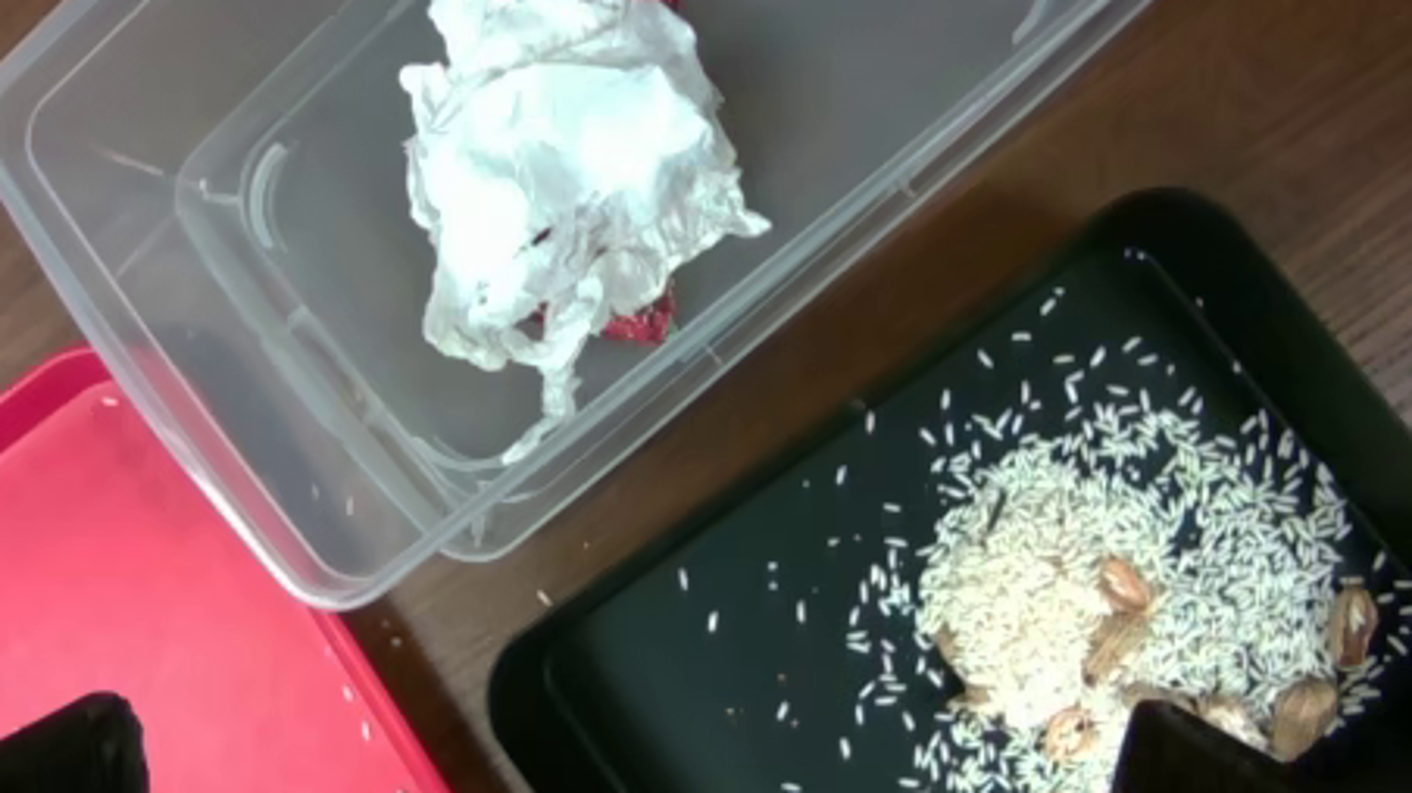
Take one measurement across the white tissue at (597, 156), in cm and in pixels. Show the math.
Actual span ≈ 9.9 cm
Edge pixels: (420, 224), (712, 113)
Span in pixels = √((712 − 420)² + (224 − 113)²) = 312 px
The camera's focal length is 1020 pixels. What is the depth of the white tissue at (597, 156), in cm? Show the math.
Depth = focal length × actual span ÷ span in pixels = 1020 × 9.9 ÷ 312 = 32.4 cm
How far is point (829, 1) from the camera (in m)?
0.35
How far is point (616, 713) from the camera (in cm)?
35.2
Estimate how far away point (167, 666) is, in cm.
37.7
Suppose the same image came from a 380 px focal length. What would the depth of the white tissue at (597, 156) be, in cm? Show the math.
Depth = focal length × actual span ÷ span in pixels = 380 × 9.9 ÷ 312 = 12.1 cm
